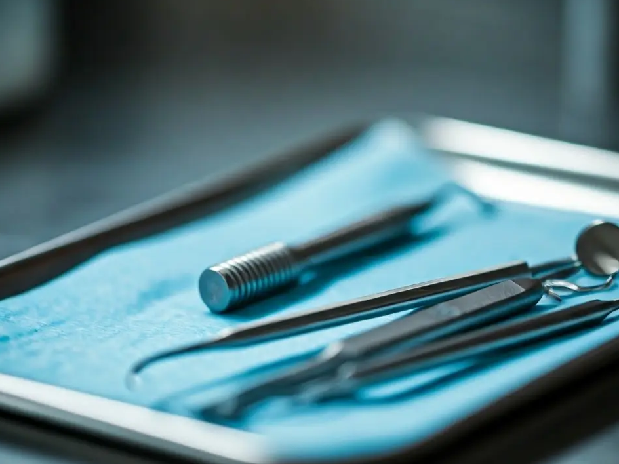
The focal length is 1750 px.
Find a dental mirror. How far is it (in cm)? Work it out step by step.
Pixel: (602, 249)
Edges: (591, 223), (614, 274)
Span in the image = √((614 - 591)² + (274 - 223)²) = 56 px
Actual span ≈ 2.1 cm
Distance from the camera = focal length × actual span / span in the image = 1750 × 2.1 / 56 = 65.6 cm
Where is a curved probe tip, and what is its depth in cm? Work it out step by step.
Pixel: (159, 358)
Edges: (126, 375), (204, 342)
Span in the image = √((204 - 126)² + (375 - 342)²) = 85 px
Actual span ≈ 2.7 cm
Distance from the camera = focal length × actual span / span in the image = 1750 × 2.7 / 85 = 55.6 cm
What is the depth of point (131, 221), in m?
0.744
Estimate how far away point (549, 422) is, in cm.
55.8
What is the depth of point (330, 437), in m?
0.521
